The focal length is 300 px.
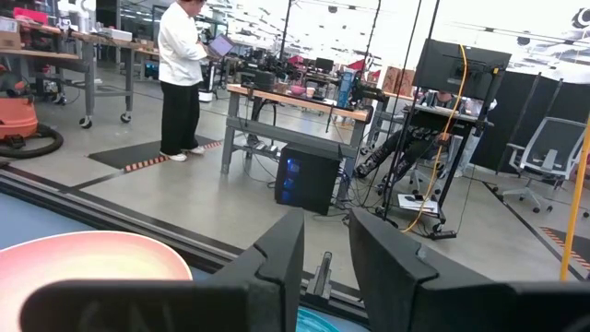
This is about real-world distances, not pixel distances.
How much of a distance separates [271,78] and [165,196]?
129.7cm

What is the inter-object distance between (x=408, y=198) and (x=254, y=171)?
57.46 inches

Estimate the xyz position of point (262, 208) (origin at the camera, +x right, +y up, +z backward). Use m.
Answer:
(-0.265, -0.316, -2.313)

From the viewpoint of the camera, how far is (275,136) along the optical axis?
8.258 ft

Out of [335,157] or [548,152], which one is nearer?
[335,157]

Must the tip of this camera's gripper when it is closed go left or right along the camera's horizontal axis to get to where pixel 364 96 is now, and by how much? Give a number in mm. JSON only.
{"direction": "right", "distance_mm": 549}

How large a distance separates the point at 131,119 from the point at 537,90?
190.20 inches

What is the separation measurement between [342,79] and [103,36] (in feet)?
8.20

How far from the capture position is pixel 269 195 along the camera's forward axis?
2544 millimetres

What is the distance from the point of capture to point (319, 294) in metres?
0.32

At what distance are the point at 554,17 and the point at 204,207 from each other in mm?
4915

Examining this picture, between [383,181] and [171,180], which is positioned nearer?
[171,180]

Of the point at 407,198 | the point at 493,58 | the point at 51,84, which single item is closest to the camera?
the point at 493,58

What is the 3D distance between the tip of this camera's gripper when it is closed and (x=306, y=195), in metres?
2.26

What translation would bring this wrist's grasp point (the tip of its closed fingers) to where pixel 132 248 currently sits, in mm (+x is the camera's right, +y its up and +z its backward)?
(-190, -70, -215)

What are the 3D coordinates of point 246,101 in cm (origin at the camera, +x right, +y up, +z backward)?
(-44.4, 58.8, -265.7)

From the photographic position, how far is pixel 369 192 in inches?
112.26

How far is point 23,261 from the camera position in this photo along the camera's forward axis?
28.1cm

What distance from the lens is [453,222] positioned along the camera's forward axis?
272.2 cm

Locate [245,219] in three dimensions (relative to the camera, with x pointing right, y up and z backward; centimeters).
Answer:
(-36.1, -36.9, -212.3)

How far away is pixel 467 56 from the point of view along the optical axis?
170.2 cm

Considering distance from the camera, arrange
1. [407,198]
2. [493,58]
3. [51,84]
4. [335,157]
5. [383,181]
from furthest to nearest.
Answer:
[51,84]
[383,181]
[407,198]
[335,157]
[493,58]

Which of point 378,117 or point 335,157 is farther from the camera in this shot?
point 378,117

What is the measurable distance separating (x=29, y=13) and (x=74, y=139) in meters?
1.38

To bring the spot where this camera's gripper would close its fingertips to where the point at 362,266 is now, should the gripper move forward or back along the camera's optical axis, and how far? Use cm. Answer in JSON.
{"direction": "back", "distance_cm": 2.0}

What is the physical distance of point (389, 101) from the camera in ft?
9.47

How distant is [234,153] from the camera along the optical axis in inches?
131.27
